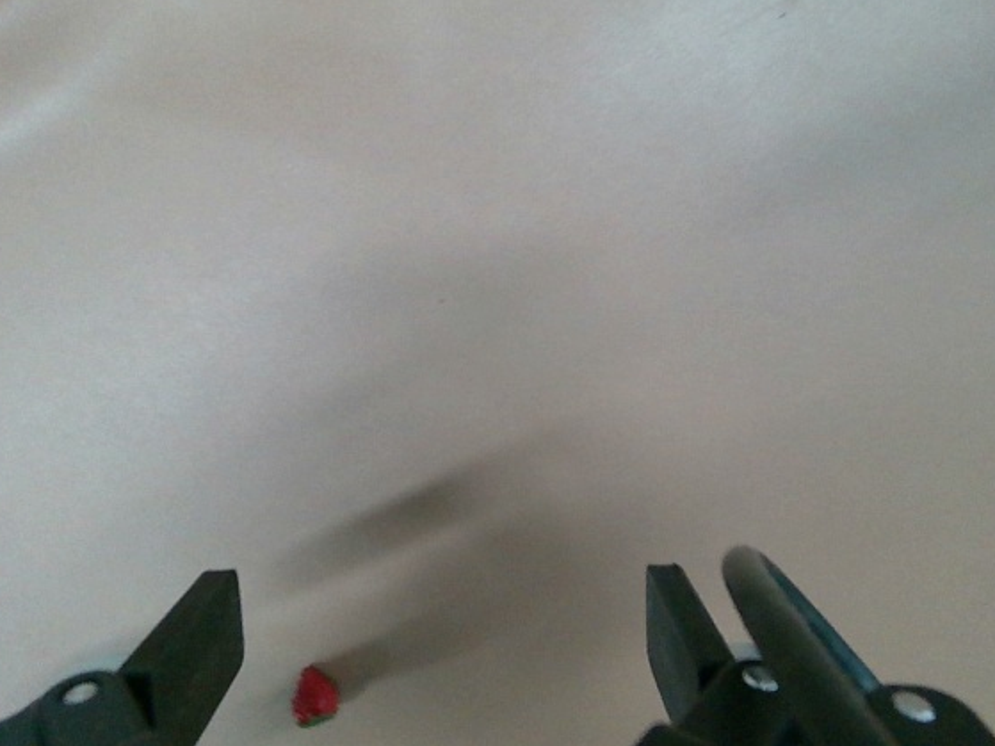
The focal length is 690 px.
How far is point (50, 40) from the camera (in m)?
0.407
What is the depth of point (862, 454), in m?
0.419
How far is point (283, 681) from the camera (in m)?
0.498
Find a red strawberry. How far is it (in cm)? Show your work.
Position in the image: (317, 693)
Endpoints: (294, 697), (339, 697)
Apparent size = 339 − 294 = 45 px
True size ≈ 3.1 cm
Distance from the camera = focal length × true size / apparent size = 690 × 3.1 / 45 = 47.5 cm
